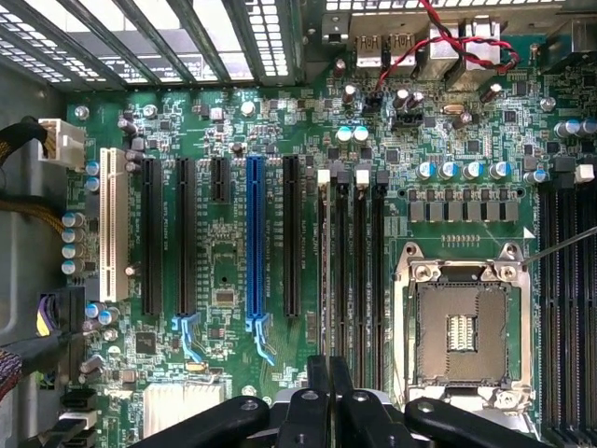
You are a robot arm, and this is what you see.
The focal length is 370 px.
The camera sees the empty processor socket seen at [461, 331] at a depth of 8.2 inches.
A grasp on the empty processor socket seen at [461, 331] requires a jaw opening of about 1.9 inches.
